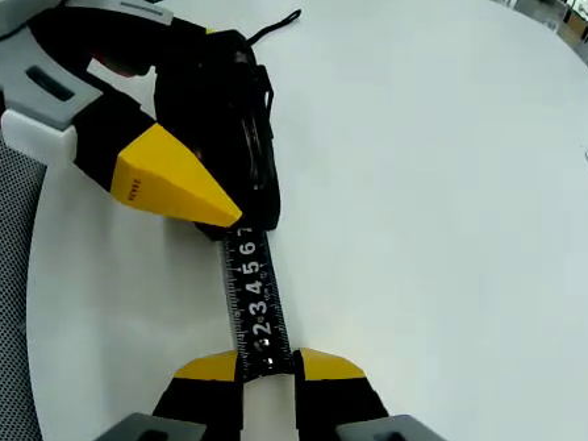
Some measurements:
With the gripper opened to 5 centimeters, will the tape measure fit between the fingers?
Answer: yes
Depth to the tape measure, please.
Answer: around 11.9 centimeters
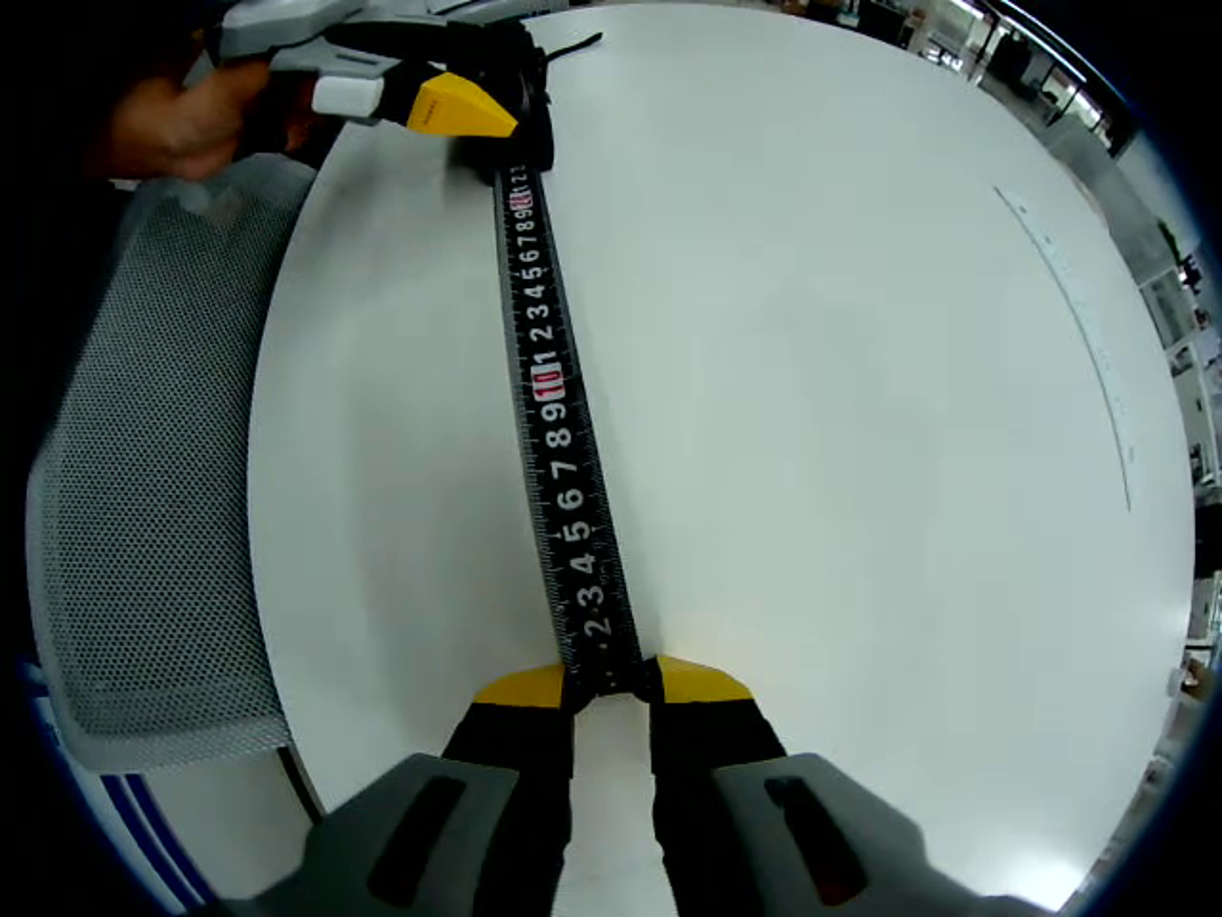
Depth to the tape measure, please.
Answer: around 12.2 centimeters
